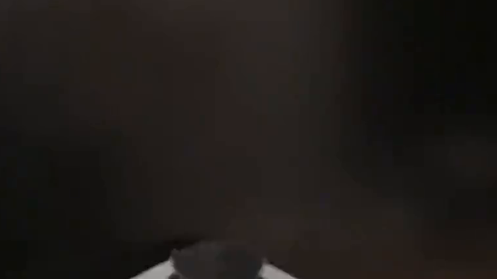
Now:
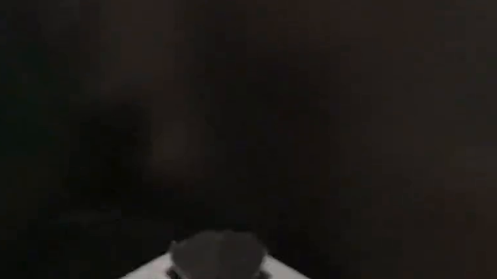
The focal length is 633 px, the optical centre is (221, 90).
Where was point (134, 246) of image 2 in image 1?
hidden
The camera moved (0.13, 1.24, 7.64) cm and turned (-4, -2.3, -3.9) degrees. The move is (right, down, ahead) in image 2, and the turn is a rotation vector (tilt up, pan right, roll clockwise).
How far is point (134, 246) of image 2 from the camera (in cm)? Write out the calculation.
Match in image 1: hidden, so can't triangulate
Depth ≈ 13.5 cm
